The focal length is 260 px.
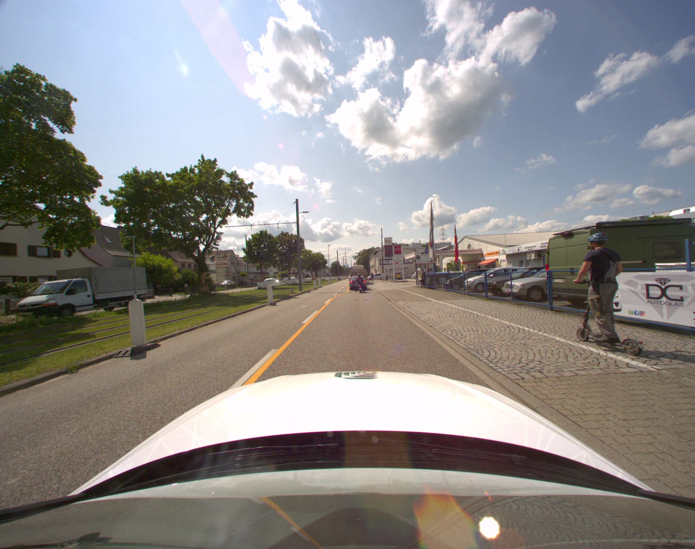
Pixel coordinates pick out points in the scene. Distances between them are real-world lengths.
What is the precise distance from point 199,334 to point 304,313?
398 centimetres

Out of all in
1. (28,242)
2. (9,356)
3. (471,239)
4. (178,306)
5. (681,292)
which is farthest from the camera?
(471,239)

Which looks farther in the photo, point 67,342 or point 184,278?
point 184,278

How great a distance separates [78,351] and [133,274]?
1458cm

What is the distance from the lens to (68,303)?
13714mm

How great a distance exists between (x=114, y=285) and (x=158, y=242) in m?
7.16

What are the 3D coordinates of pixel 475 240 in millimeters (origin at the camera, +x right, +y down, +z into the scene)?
(23155, -6098, 48894)

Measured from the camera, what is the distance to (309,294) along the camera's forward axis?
80.8 ft

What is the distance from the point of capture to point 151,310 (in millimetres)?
15998

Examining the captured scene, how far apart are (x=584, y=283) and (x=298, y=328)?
645 cm

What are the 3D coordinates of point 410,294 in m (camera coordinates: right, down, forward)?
(4.00, 1.45, 18.00)

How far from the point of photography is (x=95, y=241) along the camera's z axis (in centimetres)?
1514

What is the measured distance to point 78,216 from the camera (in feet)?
44.1

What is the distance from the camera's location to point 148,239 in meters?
22.6

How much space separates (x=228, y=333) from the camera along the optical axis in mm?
7399

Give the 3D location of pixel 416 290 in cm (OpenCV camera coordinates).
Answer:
(522, 138, 2110)

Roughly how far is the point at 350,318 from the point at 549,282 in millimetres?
7273

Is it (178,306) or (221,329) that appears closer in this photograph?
(221,329)

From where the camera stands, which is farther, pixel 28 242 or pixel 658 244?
pixel 28 242

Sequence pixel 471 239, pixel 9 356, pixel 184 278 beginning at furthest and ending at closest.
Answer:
pixel 471 239, pixel 184 278, pixel 9 356

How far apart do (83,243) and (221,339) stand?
14406 millimetres

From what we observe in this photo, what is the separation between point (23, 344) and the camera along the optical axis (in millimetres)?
7714

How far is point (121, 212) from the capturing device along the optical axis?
1991 centimetres
